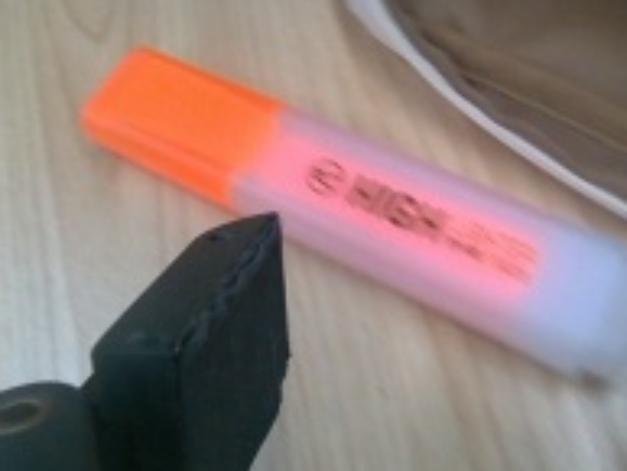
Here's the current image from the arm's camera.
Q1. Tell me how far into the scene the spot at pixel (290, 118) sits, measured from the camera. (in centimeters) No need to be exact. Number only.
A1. 15

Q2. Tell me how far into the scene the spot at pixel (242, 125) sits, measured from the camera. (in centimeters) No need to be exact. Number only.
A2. 15

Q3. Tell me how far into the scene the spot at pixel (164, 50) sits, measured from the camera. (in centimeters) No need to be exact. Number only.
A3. 18

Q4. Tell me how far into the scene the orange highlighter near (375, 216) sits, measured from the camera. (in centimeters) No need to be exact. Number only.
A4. 13

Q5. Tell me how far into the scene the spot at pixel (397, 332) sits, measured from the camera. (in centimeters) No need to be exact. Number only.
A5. 14

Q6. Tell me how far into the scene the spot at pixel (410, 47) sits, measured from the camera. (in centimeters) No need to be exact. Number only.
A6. 15

